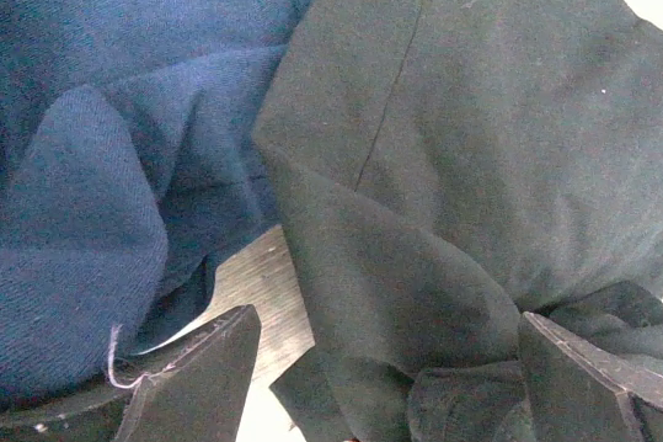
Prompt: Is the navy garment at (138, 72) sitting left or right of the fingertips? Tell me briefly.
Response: I'd say left.

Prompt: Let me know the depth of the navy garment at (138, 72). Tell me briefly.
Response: It's roughly 151 millimeters from the lens.

